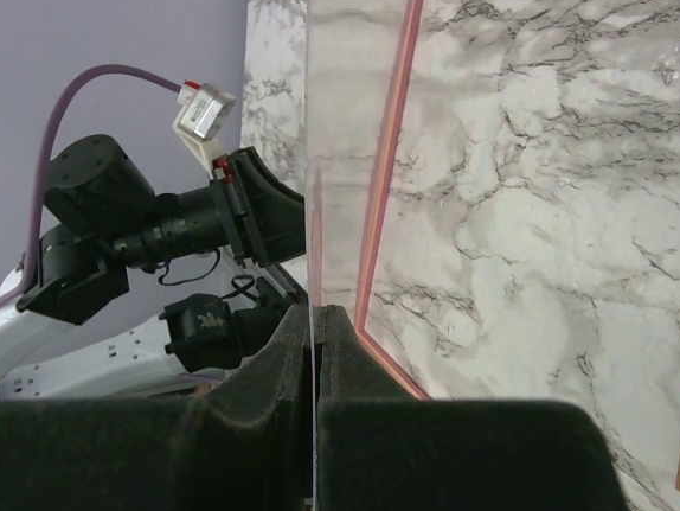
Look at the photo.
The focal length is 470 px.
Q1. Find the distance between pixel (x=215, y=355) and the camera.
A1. around 0.551 m

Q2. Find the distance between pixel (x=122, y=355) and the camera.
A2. around 0.525 m

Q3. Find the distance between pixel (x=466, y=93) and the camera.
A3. around 0.318 m

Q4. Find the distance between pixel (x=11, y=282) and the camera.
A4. around 0.418 m

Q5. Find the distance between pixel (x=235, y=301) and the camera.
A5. around 0.659 m

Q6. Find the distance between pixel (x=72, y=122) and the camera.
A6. around 0.669 m

